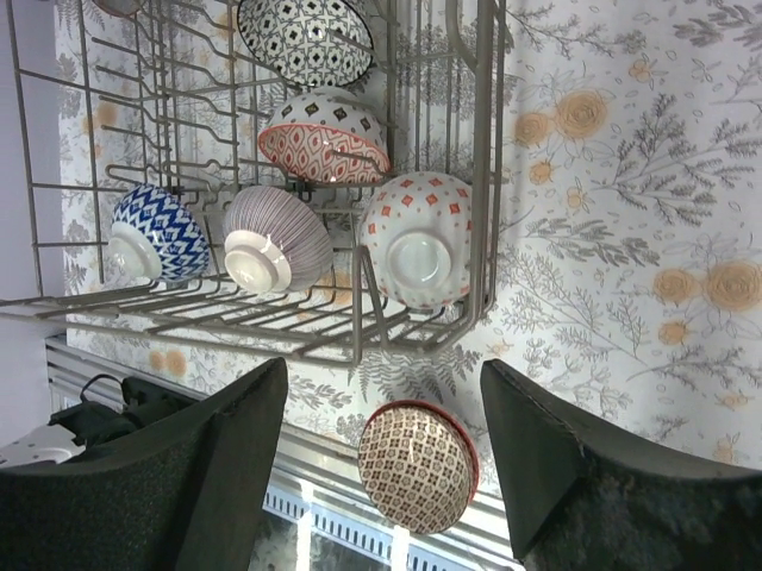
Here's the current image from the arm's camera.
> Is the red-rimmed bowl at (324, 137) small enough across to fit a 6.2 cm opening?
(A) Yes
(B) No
B
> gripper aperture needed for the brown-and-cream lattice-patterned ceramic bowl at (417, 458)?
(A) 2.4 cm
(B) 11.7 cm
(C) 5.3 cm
B
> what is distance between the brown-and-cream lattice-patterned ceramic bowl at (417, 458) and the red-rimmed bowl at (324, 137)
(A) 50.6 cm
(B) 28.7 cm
B
